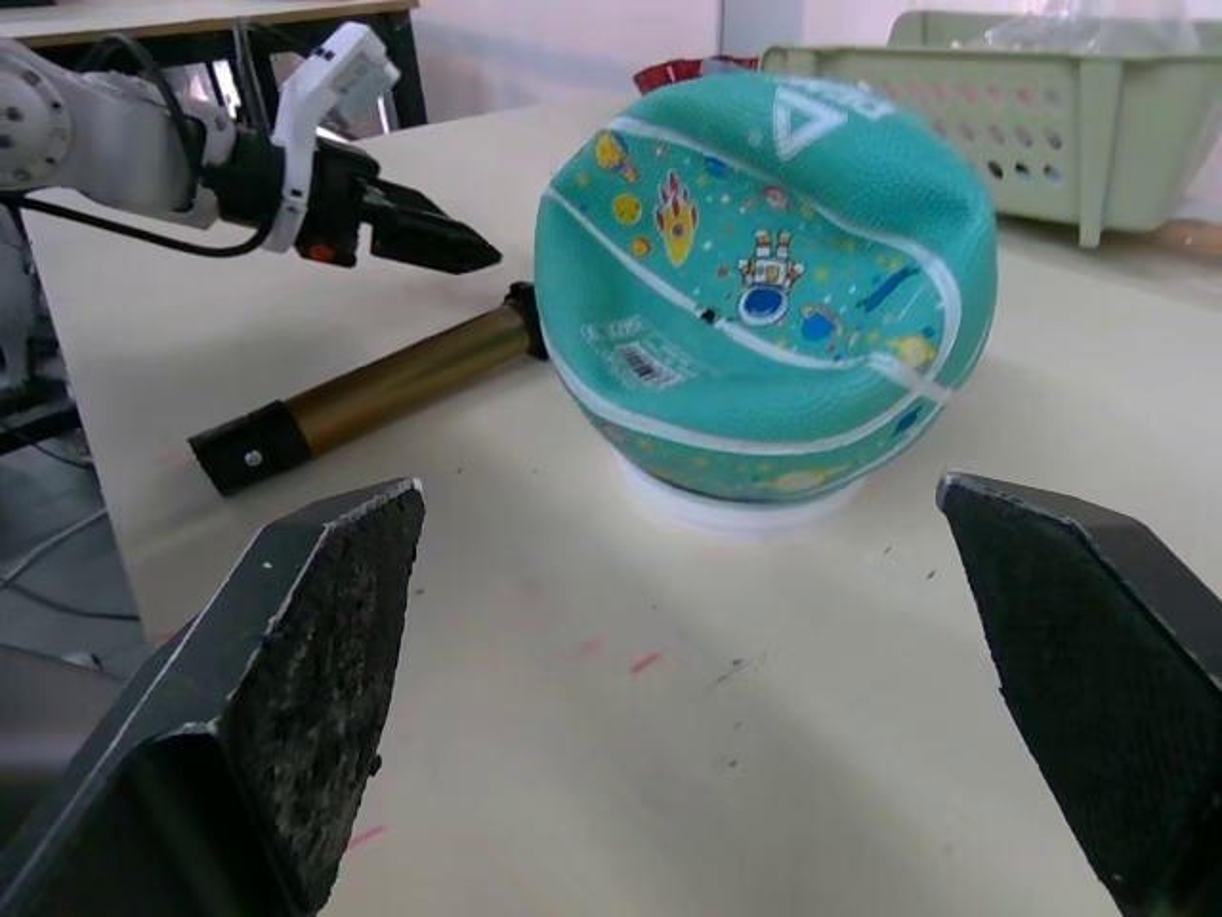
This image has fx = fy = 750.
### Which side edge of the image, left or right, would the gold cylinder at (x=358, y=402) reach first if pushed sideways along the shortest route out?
left

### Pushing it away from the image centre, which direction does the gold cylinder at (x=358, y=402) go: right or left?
left

